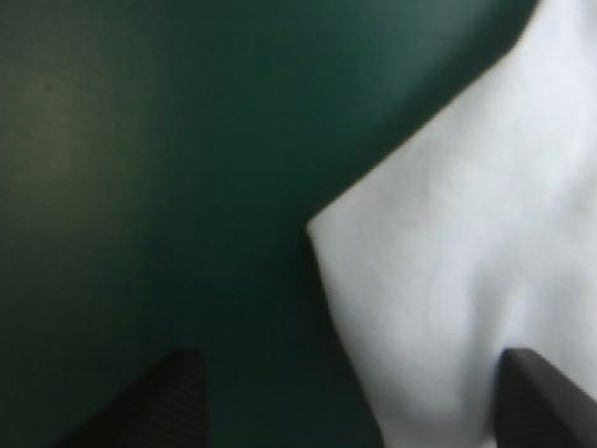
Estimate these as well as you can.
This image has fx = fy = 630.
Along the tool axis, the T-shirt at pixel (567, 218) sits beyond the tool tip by 20 mm.
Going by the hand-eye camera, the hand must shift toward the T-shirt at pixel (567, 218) up.
